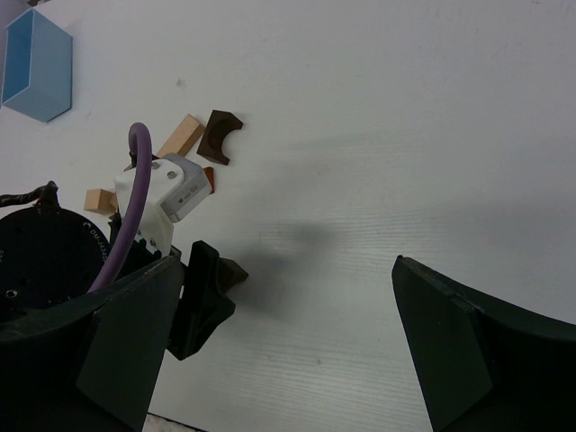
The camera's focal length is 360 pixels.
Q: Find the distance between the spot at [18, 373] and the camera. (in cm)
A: 6.0 cm
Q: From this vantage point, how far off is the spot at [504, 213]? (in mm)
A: 306 mm
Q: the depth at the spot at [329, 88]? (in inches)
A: 16.1 in
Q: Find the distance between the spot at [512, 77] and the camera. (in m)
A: 0.328 m
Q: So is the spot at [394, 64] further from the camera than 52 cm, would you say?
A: no
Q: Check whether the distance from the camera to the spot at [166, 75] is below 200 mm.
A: no
